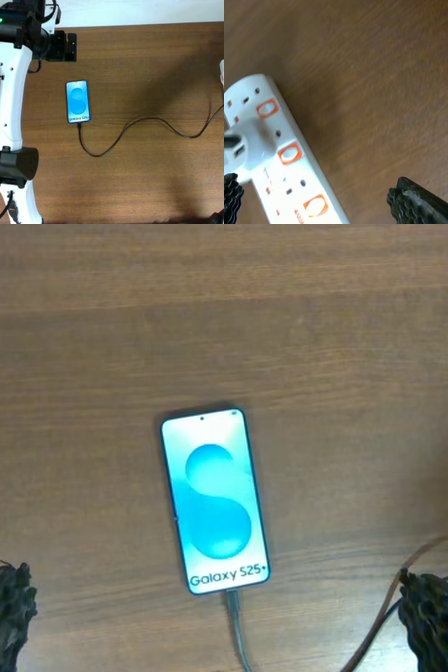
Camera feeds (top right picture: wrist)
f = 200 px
how far from the orange switch seen at (289,152) are the gripper tips right now
Measure in centimetres. Tell me briefly.
10.9 centimeters, roughly.
What's nearer the fingertips, the power strip seen at (252,93) or the adapter seen at (248,142)? Tell me briefly.
Looks like the adapter.
